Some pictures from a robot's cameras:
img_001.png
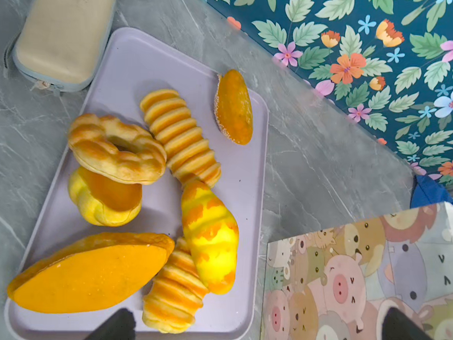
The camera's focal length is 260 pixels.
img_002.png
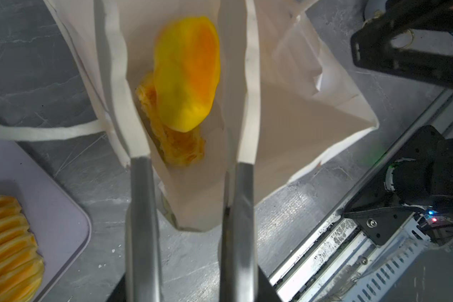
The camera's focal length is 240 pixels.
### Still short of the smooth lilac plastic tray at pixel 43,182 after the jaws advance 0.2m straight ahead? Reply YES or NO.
YES

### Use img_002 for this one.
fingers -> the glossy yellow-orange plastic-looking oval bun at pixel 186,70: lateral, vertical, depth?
0.004m to the left, 0.055m up, 0.098m forward

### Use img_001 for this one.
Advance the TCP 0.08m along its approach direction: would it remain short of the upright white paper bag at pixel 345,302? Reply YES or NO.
YES

